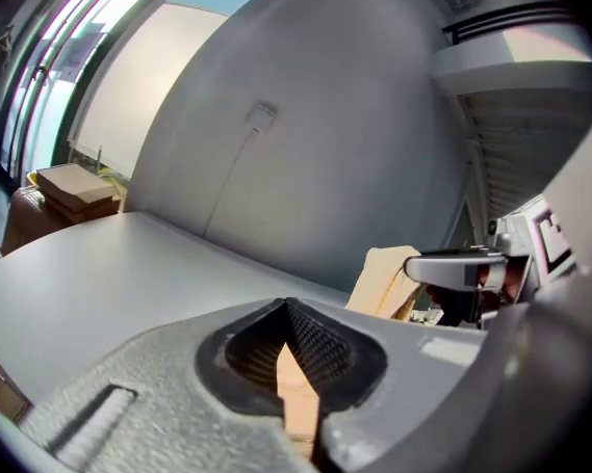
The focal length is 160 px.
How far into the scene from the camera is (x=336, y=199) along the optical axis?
712 mm

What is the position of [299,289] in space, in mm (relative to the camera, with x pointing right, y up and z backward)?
(13, -198, -575)

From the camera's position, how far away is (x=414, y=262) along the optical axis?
0.525 feet

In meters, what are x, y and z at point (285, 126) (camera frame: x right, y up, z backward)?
(-0.036, 0.433, -0.533)

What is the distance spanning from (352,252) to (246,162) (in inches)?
27.49

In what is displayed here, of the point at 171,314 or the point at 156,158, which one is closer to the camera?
the point at 171,314

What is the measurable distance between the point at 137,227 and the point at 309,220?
2.146ft

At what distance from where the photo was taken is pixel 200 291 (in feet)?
1.040

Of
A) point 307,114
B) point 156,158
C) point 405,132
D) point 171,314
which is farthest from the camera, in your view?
point 405,132

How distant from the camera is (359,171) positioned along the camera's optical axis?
70.2 cm

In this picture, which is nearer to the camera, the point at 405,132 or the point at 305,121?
the point at 305,121

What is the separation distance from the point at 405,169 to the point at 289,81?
31.33 inches

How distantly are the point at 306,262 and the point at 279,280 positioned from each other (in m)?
0.232

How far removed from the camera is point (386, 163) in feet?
2.431

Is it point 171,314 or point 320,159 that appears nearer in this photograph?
point 171,314

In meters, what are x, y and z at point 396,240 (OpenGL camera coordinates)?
(0.681, -0.037, -0.976)

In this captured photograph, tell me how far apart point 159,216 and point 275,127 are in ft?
1.890

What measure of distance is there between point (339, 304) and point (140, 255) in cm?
67.8

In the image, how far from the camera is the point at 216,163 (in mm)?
503

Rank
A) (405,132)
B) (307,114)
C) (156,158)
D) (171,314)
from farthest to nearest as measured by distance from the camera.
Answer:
(405,132) → (307,114) → (156,158) → (171,314)

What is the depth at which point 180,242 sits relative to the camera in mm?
438

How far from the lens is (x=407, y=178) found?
2.723ft

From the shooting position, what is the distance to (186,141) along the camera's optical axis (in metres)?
0.436
